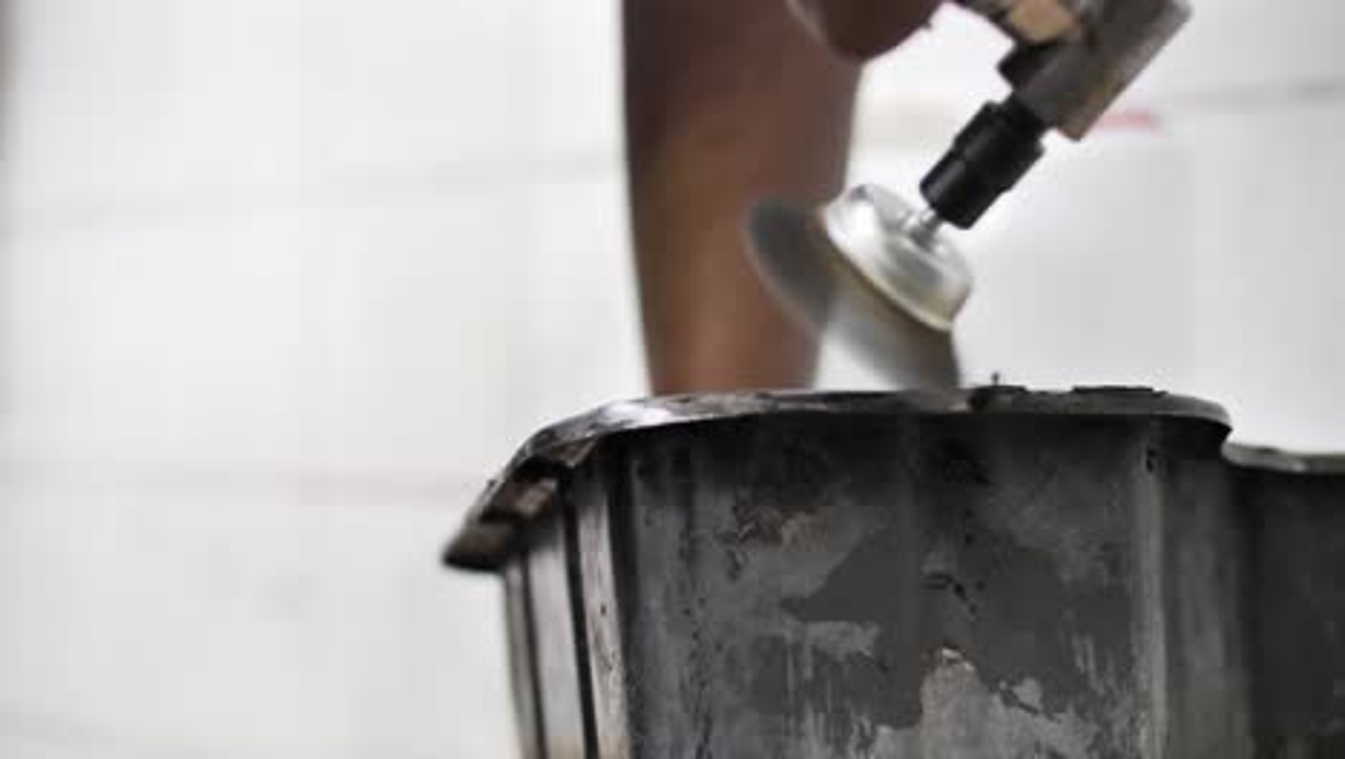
Q: Tell me the width of the black rubber grip in the real world.
A: 2.4 centimetres
B: 4.6 centimetres
C: 1.3 centimetres
D: 0.7 centimetres
A: A
